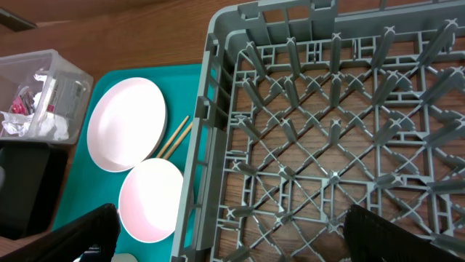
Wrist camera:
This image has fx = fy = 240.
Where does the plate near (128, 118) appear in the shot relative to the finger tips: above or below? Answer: above
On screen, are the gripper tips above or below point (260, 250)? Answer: above
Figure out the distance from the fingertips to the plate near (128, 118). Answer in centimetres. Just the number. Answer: 43.1
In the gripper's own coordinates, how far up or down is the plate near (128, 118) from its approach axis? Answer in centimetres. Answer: 10.4 down
